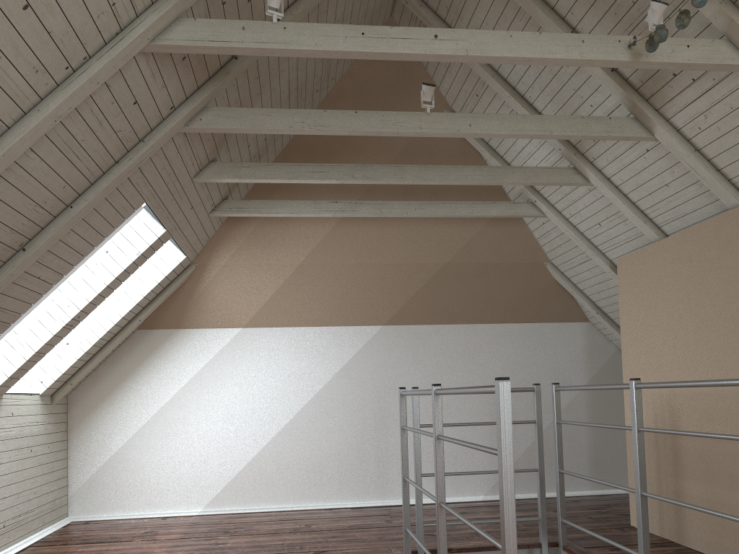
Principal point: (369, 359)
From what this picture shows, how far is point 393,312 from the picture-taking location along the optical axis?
458cm

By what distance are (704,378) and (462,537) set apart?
4.80 ft

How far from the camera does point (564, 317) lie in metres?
4.77

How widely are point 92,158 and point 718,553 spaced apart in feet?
10.1

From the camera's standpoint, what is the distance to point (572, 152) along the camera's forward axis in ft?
10.8

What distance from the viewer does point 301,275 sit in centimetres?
434

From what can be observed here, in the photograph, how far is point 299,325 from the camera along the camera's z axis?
179 inches

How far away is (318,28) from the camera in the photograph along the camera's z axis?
199 centimetres

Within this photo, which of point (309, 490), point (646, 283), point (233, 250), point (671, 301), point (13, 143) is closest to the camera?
point (13, 143)

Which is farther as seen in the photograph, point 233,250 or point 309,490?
point 309,490

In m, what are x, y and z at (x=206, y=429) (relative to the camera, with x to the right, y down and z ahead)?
(-1.14, 0.49, 4.44)

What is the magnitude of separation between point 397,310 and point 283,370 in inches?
36.3

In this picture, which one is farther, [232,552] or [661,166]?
[232,552]

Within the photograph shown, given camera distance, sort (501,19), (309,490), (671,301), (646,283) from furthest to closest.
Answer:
(309,490) → (646,283) → (671,301) → (501,19)

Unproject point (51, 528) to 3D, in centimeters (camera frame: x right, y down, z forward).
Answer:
(-198, 105, 395)

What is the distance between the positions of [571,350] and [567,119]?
2378 millimetres

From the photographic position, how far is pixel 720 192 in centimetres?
274

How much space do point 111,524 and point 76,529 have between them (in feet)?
0.70

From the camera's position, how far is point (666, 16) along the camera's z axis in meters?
2.31

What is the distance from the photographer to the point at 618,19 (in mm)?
2468

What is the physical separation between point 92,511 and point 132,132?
290 cm

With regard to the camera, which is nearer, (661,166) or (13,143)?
(13,143)

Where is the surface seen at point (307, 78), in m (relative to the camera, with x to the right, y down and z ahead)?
(-0.32, -1.45, 3.28)
